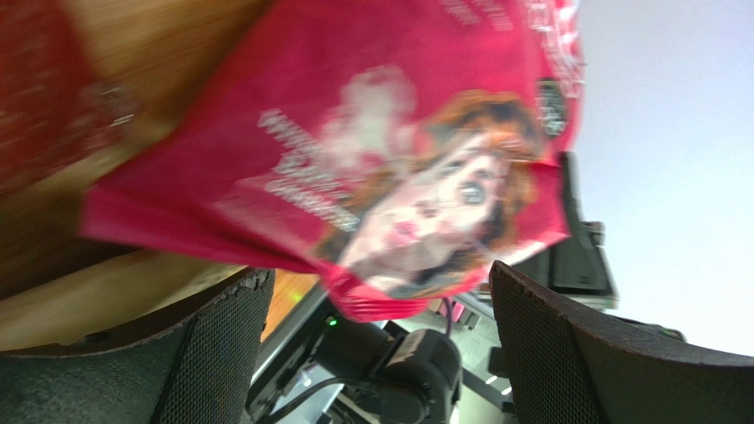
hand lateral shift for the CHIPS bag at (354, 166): Left 0.3 inches.
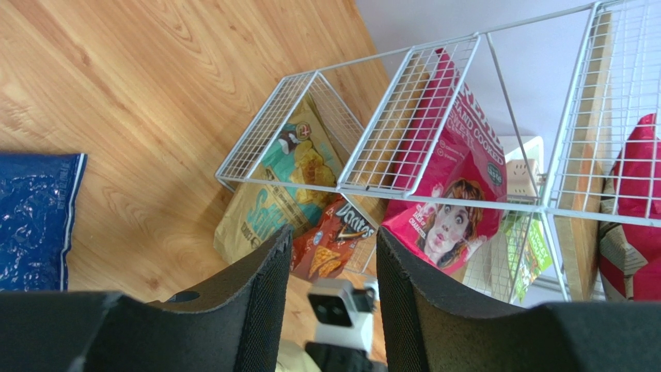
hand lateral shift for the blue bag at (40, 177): Left 11.1 inches.
